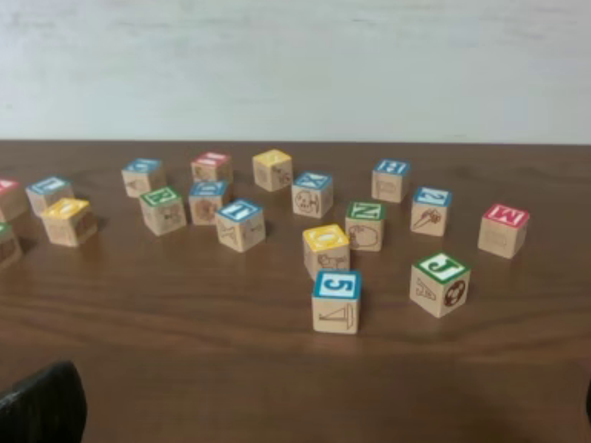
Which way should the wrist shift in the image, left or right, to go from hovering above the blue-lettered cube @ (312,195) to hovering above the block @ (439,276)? Right.
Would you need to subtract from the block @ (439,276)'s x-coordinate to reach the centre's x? Yes.
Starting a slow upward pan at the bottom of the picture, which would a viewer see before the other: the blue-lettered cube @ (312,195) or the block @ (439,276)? The block.
